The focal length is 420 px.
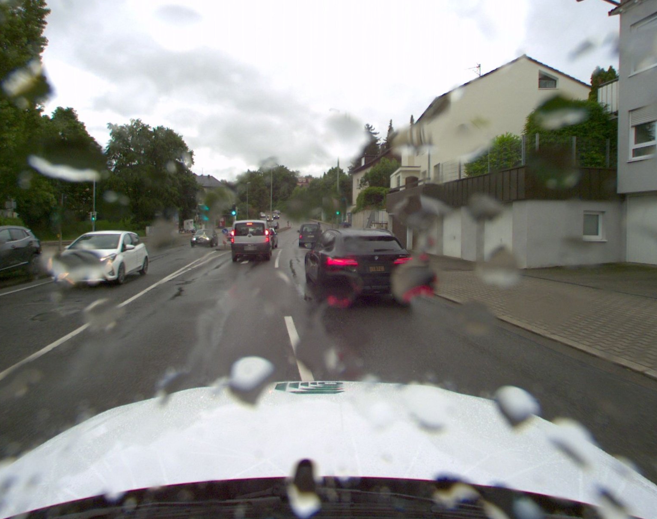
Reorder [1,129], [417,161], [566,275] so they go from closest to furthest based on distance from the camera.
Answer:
[566,275] < [1,129] < [417,161]

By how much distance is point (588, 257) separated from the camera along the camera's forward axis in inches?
577

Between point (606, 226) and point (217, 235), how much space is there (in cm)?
2100

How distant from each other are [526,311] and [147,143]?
2415 inches

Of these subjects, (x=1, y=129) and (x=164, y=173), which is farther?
(x=164, y=173)

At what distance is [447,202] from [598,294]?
10.8 metres

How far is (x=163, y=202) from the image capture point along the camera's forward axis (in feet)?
194

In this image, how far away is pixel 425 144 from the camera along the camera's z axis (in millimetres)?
32442

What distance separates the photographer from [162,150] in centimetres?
5826

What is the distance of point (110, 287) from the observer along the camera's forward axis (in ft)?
36.3

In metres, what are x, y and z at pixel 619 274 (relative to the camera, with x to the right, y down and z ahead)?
(8.01, 0.35, 12.11)

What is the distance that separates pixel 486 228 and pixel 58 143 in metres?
23.3

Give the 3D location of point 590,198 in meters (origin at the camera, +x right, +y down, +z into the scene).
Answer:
(8.75, -2.07, 14.41)

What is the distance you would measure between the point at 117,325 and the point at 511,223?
1368 cm

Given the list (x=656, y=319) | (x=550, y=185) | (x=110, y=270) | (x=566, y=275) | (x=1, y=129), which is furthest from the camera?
(x=1, y=129)

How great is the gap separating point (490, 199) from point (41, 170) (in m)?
23.6

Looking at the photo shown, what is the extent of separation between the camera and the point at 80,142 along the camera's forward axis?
55.8 m

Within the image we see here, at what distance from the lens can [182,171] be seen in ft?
233

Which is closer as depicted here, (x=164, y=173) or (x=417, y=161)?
(x=417, y=161)

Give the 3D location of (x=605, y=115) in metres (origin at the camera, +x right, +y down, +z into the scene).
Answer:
(9.87, -5.14, 15.13)

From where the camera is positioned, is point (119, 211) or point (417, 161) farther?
point (119, 211)

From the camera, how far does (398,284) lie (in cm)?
767

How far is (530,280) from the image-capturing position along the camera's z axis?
11248 mm
